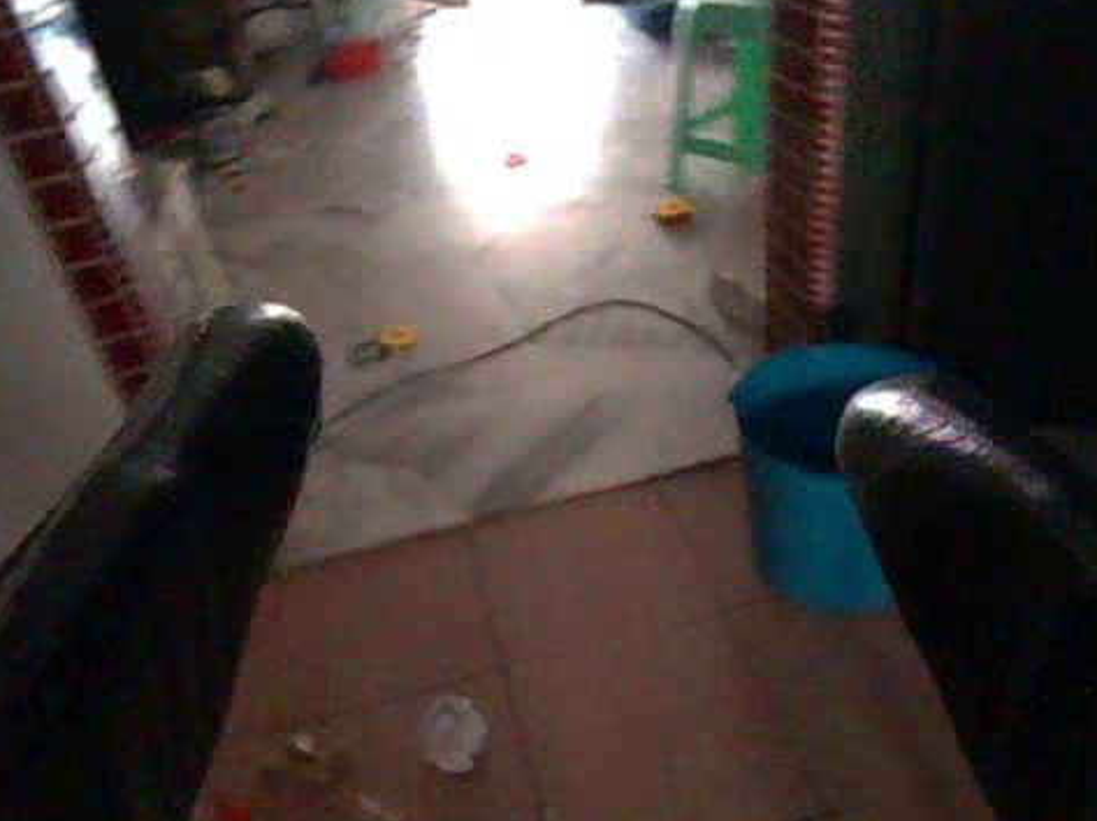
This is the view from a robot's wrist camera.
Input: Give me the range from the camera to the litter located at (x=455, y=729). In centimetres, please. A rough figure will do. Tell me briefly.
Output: Roughly 108 cm from the viewpoint.
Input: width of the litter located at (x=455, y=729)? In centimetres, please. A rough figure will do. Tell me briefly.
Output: I'd say 8 cm.
